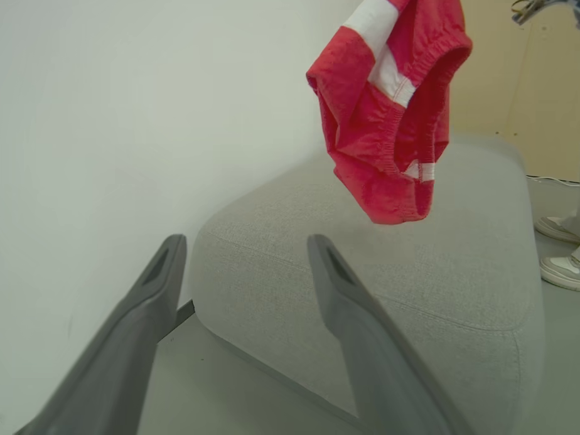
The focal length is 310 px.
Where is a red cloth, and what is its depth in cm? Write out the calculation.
Location: (380, 75)
Opposite edges: (307, 76), (447, 111)
Span in the image = sqrt((447 - 307)^2 + (111 - 76)^2) = 144 px
Actual span: about 14.1 cm
Depth = focal length * actual span / span in the image = 310 * 14.1 / 144 = 30.4 cm
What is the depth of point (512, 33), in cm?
141.0
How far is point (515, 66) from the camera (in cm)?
144.9
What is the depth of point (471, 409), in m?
0.333
